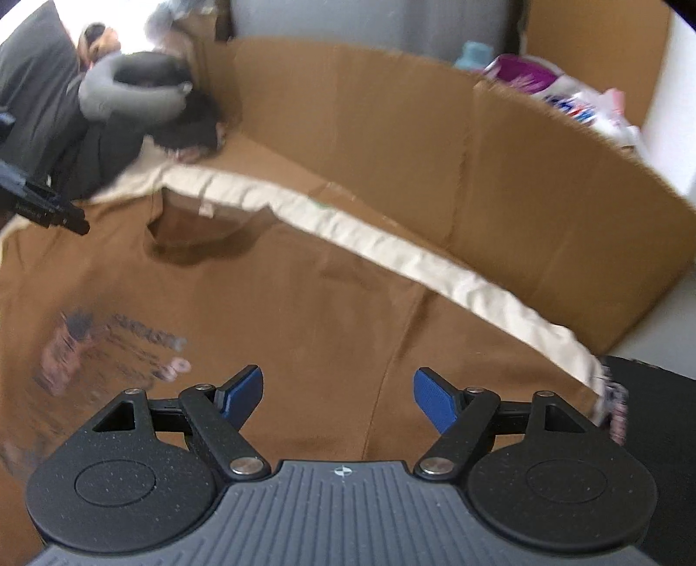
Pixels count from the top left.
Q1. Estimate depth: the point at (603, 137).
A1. 0.170 m

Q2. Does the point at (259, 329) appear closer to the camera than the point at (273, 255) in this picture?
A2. yep

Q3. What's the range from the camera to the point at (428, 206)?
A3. 0.367 m

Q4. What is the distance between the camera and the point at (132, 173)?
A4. 0.460 m

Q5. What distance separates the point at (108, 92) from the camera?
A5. 0.427 m

